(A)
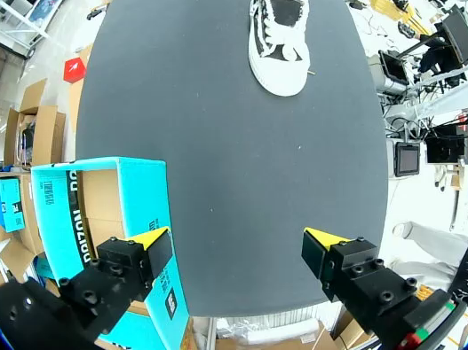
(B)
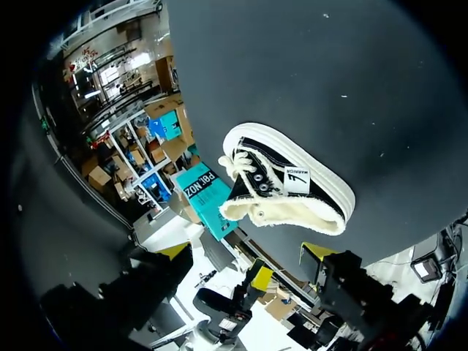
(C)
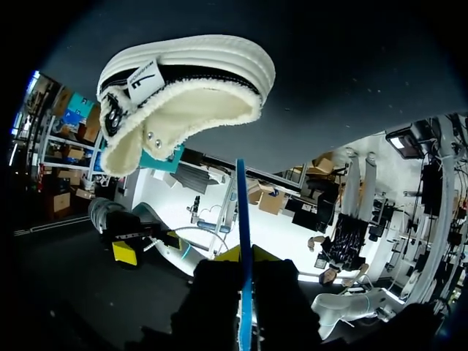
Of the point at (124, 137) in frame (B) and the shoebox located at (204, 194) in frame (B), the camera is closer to the shoebox located at (204, 194) in frame (B).
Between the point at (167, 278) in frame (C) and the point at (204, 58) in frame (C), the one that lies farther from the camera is the point at (167, 278) in frame (C).
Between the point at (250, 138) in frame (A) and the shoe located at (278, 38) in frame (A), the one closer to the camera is the shoe located at (278, 38) in frame (A).
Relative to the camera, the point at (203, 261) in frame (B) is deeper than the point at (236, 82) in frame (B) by 279.0 cm.
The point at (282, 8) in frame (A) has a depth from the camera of 20.4 cm.
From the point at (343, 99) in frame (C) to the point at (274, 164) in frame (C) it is 38.3 cm.
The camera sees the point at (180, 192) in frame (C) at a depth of 327.2 cm.
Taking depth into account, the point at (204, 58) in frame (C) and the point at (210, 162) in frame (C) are 136.7 cm apart.
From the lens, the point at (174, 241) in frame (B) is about 329.9 cm away.
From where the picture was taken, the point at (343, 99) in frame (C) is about 10.2 cm away.
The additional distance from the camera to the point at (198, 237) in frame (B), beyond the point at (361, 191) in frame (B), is 314.1 cm.
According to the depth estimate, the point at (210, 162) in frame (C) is 140.3 cm from the camera.
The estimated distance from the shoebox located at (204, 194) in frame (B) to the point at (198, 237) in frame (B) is 310.9 cm.
